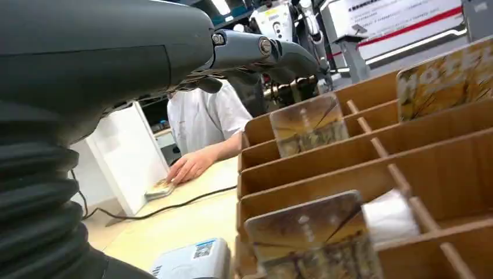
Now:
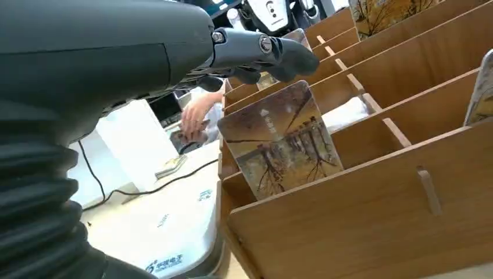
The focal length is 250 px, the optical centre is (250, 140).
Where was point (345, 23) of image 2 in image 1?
[379, 91]
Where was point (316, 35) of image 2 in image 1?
[347, 99]
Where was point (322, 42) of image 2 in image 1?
[355, 112]
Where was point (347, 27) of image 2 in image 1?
[383, 97]
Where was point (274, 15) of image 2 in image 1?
[280, 36]
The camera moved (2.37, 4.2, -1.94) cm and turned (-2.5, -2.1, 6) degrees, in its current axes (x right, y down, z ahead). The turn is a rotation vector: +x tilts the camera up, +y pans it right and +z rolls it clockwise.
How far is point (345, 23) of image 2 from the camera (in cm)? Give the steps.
In image 1: (379, 91)
Lens distortion: small
Without the rotation = (379, 91) rotated by (2.5, 2.1, -6) degrees = (386, 64)
Shift in x = 386 − 345 = 41 px
Pixels from centre = 386 − 250 = 136 px
Depth = (focal length × move right − pixels from centre × move ahead) ÷ shift = (250 × 2.37 − 136 × (-1.94)) ÷ 41 = (592.5 − (-263.84)) ÷ 41 = 856.34 ÷ 41 = 20.9 cm
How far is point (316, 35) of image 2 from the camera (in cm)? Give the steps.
In image 1: (347, 99)
Lens distortion: small
Without the rotation = (347, 99) rotated by (2.5, 2.1, -6) degrees = (353, 76)
Shift in y = 76 − 35 = 41 px
Pixels from centre = 76 − 140 = -64 px
Depth = (focal length × move down − pixels from centre × move ahead) ÷ shift = (250 × 4.2 − (-64) × (-1.94)) ÷ 41 = (1050 − 124.16) ÷ 41 = 925.84 ÷ 41 = 22.6 cm
